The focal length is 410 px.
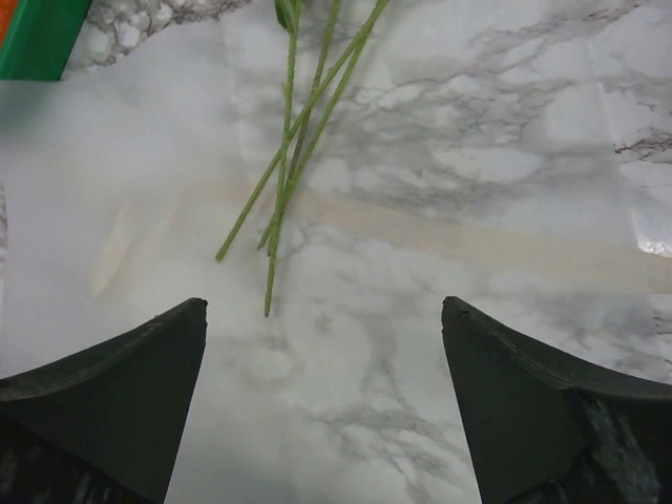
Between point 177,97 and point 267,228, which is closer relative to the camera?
point 267,228

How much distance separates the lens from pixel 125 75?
413mm

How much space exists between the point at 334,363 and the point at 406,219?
0.423 feet

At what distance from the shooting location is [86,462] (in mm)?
79

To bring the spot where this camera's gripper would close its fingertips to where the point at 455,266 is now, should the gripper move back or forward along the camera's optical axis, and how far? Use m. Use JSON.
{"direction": "forward", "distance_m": 0.156}

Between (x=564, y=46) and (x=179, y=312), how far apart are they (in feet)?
1.005

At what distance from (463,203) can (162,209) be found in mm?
276

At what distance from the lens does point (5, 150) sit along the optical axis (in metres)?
0.468

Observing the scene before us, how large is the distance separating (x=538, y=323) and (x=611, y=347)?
0.153 feet

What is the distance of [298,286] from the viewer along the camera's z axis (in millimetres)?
345

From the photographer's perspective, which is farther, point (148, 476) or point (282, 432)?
point (282, 432)

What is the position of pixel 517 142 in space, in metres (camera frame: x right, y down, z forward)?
(0.127, -0.080, 0.293)

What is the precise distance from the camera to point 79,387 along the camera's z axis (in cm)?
7.7

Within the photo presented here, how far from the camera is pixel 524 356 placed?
90 mm

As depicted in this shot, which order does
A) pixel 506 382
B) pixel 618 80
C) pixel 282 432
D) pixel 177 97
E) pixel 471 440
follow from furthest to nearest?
pixel 177 97 > pixel 282 432 > pixel 618 80 > pixel 471 440 > pixel 506 382

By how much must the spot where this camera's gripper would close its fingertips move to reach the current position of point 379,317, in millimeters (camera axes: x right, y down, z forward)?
(38, 30, 174)

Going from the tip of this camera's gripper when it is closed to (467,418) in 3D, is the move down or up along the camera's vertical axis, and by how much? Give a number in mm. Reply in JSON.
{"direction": "down", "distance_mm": 29}

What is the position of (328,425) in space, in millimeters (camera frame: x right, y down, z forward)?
(-9, 140, 335)

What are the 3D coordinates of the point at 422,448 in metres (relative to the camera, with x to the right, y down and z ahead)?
(0.063, 0.147, 0.310)

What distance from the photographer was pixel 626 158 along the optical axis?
0.271 m

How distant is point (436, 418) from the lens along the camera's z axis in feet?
1.008

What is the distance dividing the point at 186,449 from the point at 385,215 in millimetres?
282

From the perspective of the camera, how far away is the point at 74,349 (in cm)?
42.8

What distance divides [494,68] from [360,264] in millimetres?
175

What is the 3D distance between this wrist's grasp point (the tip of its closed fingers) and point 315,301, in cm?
19.3

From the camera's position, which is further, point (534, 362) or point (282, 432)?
point (282, 432)

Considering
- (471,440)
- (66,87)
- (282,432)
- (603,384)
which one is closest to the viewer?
(603,384)
